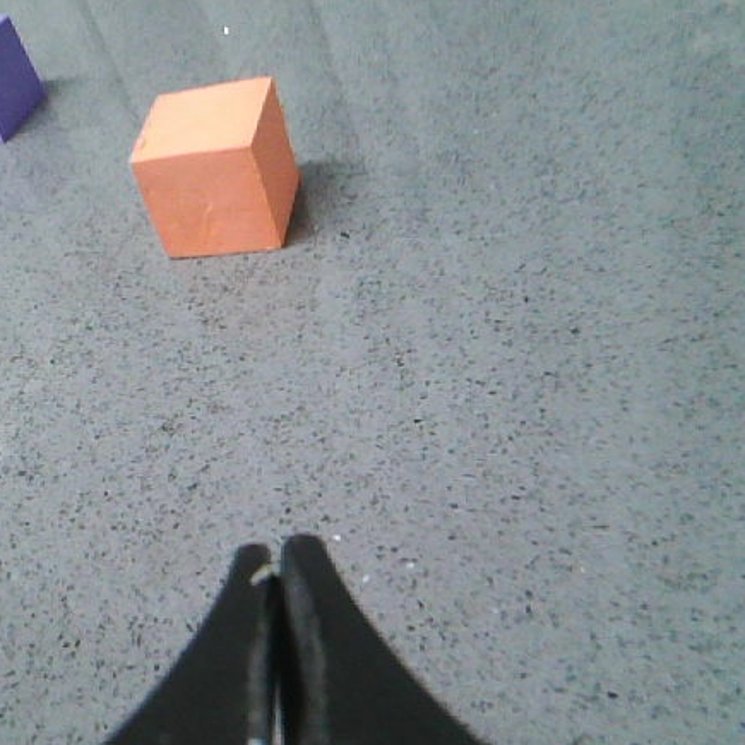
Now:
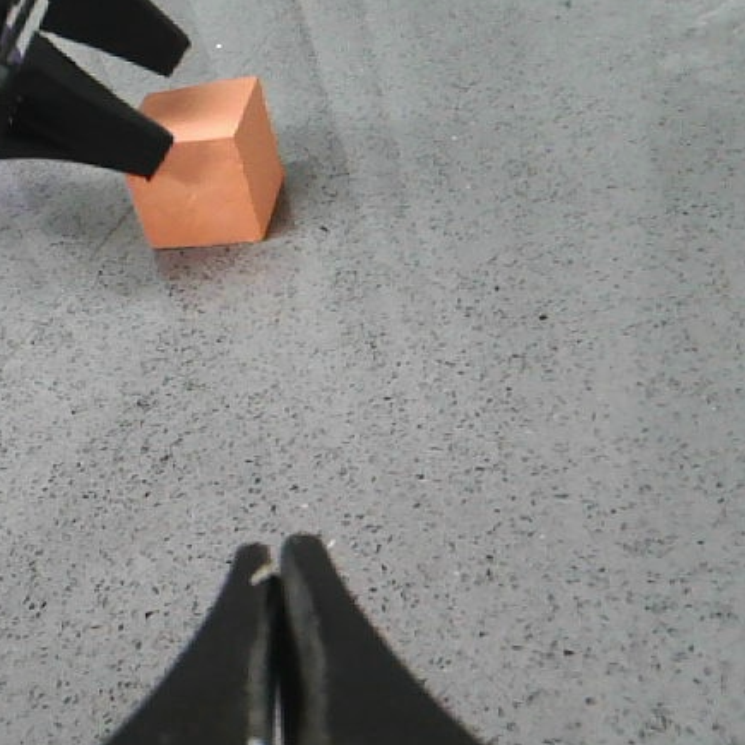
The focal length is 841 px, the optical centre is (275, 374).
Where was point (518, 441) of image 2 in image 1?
[553, 467]
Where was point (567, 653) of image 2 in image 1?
[611, 696]
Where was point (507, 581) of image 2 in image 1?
[548, 619]
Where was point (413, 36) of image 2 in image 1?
[428, 18]
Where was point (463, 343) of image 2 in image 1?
[493, 360]
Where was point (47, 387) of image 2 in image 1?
[69, 410]
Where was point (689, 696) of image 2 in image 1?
[737, 741]
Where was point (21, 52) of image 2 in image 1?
moved
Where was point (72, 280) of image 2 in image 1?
[89, 293]
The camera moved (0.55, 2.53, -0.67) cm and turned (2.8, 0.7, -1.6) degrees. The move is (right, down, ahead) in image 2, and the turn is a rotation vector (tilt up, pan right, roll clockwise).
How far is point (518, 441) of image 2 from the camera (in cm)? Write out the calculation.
Same point in image 1: (553, 467)
Lens distortion: small
Without the rotation = (553, 467) rotated by (-2.8, -0.7, 1.6) degrees = (540, 516)
Disparity in y = 516 - 441 = 75 px
Pixels from centre = 516 - 374 = 142 px
Depth = (focal length × move down - pixels from centre × move ahead) / disparity = (841 × 2.53 - 142 × (-0.67)) / 75 = (2127.73 - (-95.14)) / 75 = 2222.87 / 75 = 29.6 cm
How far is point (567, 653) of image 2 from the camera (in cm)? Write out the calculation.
Same point in image 1: (611, 696)
Lens distortion: small
Without the rotation = (611, 696) rotated by (-2.8, -0.7, 1.6) degrees = (596, 752)
Disparity in y = 752 - 653 = 99 px
Pixels from centre = 752 - 374 = 378 px
Depth = (focal length × move down - pixels from centre × move ahead) / disparity = (841 × 2.53 - 378 × (-0.67)) / 99 = (2127.73 - (-253.26)) / 99 = 2380.99 / 99 = 24.1 cm
